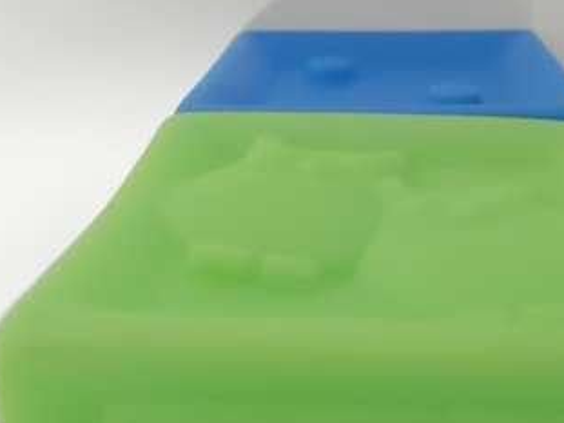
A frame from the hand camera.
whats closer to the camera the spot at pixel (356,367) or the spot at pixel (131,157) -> the spot at pixel (356,367)
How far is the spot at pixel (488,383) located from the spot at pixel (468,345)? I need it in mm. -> 3 millimeters
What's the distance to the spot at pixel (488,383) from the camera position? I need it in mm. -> 69 millimeters
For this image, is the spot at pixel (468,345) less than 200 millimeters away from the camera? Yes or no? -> yes
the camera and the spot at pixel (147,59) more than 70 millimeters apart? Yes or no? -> yes
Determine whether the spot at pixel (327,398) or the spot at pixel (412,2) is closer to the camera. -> the spot at pixel (327,398)
